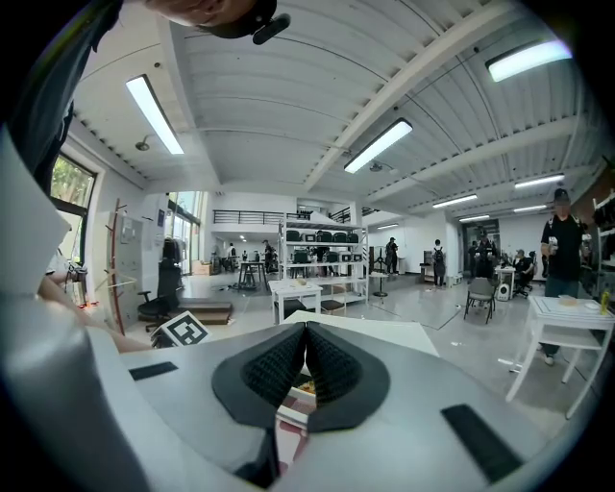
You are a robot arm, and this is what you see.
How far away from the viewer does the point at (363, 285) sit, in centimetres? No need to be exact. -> Roughly 340 centimetres.
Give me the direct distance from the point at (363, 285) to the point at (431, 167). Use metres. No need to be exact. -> They're about 3.05 metres apart.
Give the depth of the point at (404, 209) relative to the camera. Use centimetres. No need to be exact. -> I'd estimate 425 centimetres.
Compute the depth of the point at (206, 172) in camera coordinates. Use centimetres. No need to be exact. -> The point at (206, 172) sits about 232 centimetres away.
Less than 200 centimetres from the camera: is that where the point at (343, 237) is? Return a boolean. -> False
